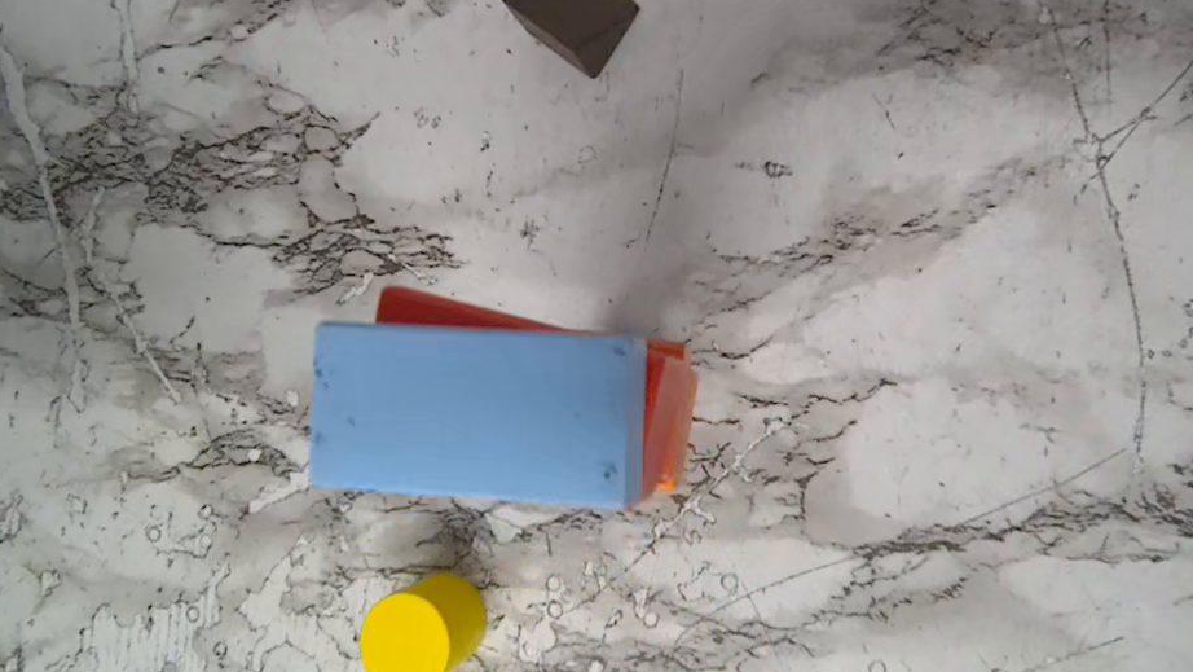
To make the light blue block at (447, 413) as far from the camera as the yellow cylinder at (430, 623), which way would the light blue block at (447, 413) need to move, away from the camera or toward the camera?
Away from the camera.

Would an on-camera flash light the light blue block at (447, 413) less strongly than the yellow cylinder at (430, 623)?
No.

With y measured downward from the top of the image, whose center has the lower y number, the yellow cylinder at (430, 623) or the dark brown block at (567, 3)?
The dark brown block.

